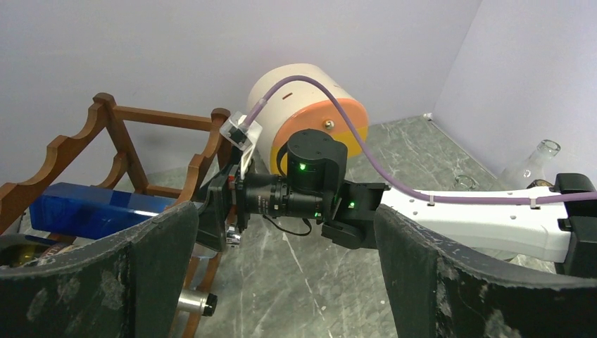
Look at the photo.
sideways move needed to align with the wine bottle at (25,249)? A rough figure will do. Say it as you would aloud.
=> left thirty-four centimetres
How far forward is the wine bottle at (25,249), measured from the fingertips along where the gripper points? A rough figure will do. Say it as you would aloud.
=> eight centimetres
